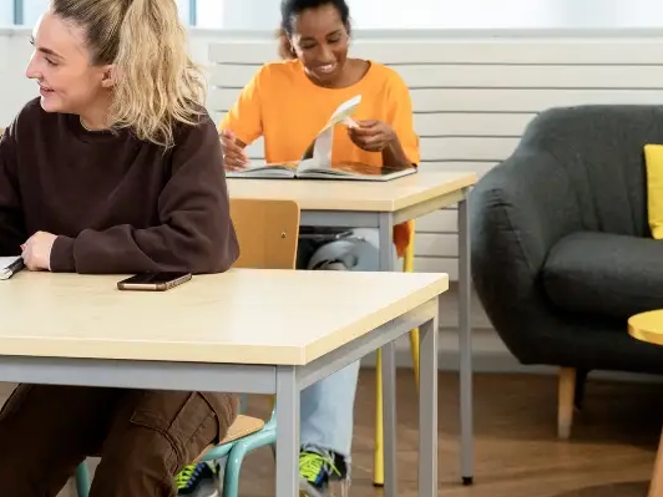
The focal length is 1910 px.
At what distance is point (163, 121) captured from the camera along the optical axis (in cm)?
310

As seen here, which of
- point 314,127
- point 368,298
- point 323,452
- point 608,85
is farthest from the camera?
point 608,85

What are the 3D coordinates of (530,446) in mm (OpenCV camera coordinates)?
(551, 550, 5367)

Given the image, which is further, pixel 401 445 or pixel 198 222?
pixel 401 445

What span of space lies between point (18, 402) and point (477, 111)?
354 centimetres

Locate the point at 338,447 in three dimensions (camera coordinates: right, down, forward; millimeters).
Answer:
(15, 450, 4341)

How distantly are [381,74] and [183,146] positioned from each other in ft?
6.94

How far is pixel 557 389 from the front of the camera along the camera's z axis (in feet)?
20.2

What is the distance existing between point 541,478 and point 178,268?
7.14ft

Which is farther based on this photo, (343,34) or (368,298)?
(343,34)

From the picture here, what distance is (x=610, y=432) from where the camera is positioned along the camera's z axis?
5567mm

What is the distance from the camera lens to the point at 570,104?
633 centimetres

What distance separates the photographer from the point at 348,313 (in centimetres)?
269

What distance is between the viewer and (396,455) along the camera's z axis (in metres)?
4.95

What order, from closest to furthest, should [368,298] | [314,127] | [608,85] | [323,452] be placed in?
[368,298], [323,452], [314,127], [608,85]

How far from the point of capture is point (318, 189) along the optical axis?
174 inches

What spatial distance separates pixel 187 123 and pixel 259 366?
0.76 meters

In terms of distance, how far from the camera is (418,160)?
505 cm

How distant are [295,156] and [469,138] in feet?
4.33

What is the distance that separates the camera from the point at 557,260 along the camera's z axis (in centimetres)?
550

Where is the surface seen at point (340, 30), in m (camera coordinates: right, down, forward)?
(0.03, -0.58, 5.08)

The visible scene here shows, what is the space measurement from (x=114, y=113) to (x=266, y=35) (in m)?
3.51

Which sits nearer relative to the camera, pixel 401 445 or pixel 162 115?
pixel 162 115
